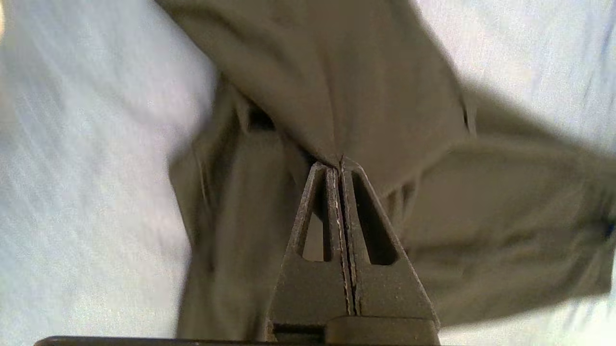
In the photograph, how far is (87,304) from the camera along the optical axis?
19.5cm

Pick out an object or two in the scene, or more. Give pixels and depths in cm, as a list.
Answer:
- garment (346, 86): 23.1 cm

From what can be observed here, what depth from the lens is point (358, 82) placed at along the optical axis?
0.236 metres

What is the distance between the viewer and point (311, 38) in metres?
0.221

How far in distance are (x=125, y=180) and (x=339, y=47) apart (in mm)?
172

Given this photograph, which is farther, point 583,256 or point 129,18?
point 583,256

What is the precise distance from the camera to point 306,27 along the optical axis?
0.726ft

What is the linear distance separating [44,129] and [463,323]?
39.5 cm

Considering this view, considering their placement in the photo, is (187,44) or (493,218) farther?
(493,218)

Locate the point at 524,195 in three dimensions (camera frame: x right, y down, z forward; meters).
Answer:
(0.239, 0.020, 0.342)

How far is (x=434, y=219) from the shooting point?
29.8 cm

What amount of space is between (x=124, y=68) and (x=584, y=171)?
474 millimetres

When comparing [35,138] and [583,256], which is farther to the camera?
[583,256]

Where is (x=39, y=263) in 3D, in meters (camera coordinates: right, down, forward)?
(-0.159, 0.051, 0.183)

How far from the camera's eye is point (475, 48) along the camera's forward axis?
0.301 metres

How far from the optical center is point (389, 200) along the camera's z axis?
0.265 metres

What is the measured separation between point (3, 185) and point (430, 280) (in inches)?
12.92

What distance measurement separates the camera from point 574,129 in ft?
1.249
